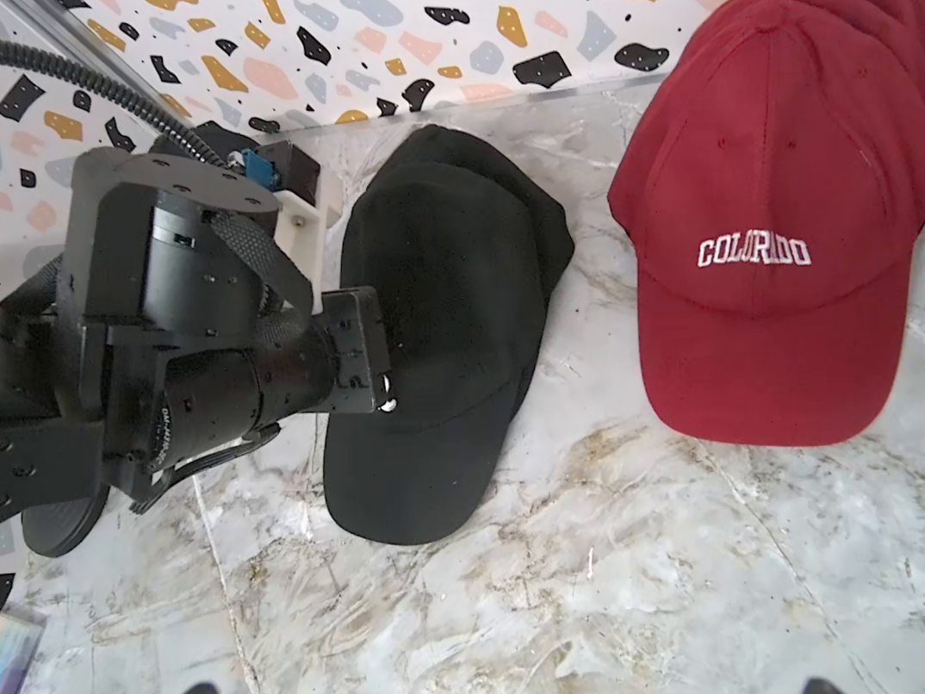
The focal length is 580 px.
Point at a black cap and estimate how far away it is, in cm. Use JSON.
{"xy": [423, 449], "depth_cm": 44.6}
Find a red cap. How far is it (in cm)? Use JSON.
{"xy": [779, 183], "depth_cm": 33.8}
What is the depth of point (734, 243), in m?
0.36
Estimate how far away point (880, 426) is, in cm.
34.4
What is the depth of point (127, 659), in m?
0.52
